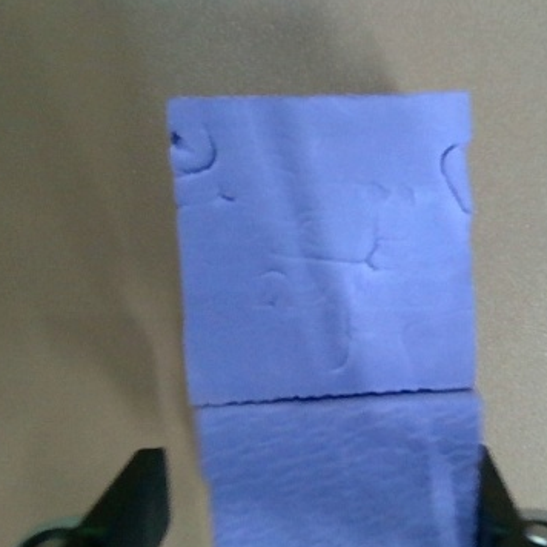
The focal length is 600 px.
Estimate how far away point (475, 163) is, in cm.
17.9
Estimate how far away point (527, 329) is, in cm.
18.3
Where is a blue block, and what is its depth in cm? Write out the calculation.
Location: (343, 498)
Opposite edges: (213, 512), (475, 501)
Apparent size = √((475 − 213)² + (512 − 501)²) = 262 px
True size ≈ 5.4 cm
Depth = focal length × true size ÷ apparent size = 600 × 5.4 ÷ 262 = 12.4 cm
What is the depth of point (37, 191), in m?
0.184
